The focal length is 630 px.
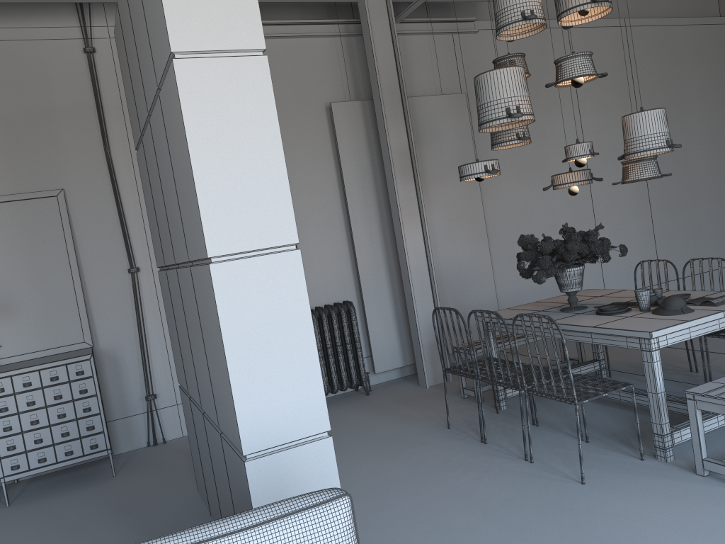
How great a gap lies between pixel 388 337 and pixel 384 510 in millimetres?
3064

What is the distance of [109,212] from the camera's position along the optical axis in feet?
18.8

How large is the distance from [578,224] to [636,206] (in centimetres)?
103

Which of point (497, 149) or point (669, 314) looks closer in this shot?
point (669, 314)

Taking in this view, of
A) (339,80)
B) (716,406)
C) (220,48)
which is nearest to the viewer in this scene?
(220,48)

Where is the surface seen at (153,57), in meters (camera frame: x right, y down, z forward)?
(-0.96, -0.98, 2.88)

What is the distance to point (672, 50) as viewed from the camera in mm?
8638

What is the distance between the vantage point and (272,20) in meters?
6.30

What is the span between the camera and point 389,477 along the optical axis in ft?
13.6

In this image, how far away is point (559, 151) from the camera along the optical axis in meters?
7.83

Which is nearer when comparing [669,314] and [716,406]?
[716,406]

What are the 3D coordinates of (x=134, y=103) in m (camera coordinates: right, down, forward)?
(-1.42, -1.05, 3.92)

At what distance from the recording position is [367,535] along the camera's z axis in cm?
341

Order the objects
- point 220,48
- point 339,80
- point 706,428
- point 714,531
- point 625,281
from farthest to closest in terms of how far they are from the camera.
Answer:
point 625,281 > point 339,80 > point 706,428 > point 714,531 > point 220,48

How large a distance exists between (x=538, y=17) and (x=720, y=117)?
6.29 meters

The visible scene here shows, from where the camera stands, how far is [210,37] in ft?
8.31

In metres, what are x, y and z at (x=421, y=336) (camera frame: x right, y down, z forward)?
(0.59, 0.64, 6.31)

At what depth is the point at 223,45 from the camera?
255 centimetres

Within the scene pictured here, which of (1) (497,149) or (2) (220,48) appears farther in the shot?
(1) (497,149)

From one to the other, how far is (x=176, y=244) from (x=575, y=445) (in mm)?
2867

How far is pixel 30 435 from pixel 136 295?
1.47 meters

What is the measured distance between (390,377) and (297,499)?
5.18 metres

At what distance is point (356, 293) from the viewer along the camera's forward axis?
6.70 meters
